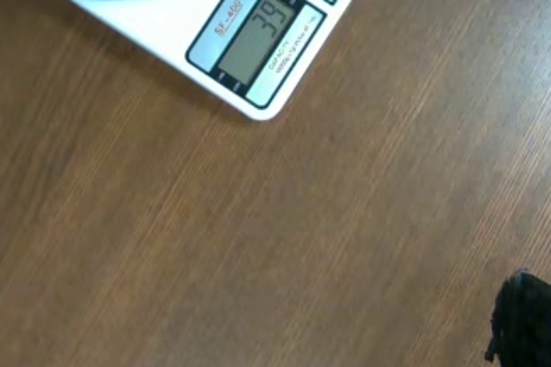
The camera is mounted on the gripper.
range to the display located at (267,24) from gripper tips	235 mm
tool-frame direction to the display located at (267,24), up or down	down
